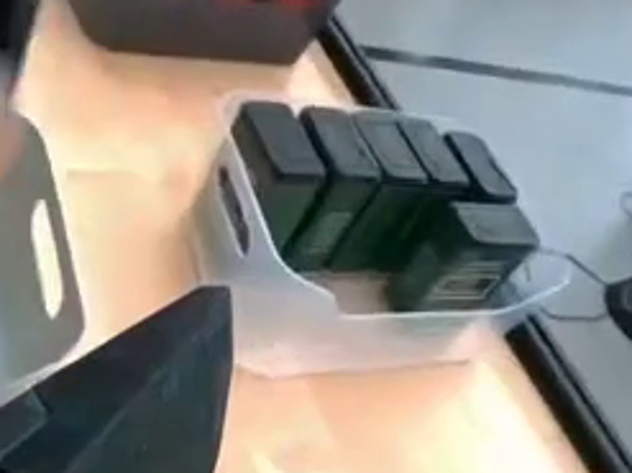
Which of the spot at pixel column 8, row 136 or the spot at pixel column 623, row 31 is the shorter distance from the camera? The spot at pixel column 8, row 136
Which of the spot at pixel column 57, row 412 or the spot at pixel column 564, row 187 is the shorter distance from the camera? The spot at pixel column 57, row 412
Which of the spot at pixel column 211, row 446 or the spot at pixel column 408, row 249 is the shorter distance from the camera? The spot at pixel column 211, row 446
I'm checking: the spot at pixel column 584, row 254 further than 40 inches from the camera? Yes
